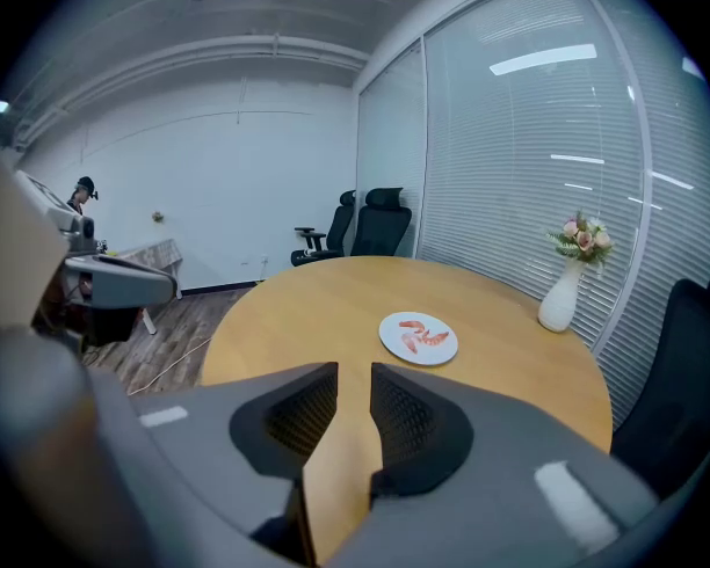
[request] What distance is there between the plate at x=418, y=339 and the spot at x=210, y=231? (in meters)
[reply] ~2.299 m
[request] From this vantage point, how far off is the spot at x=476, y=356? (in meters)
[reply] Looks like 0.271 m.
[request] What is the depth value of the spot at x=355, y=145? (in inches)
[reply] I'd say 65.7 in.
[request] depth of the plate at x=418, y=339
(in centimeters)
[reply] Looks like 31.2 cm.
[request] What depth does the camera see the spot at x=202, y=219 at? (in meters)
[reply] 1.530 m or so.
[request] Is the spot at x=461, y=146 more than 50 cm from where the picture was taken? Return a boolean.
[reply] True
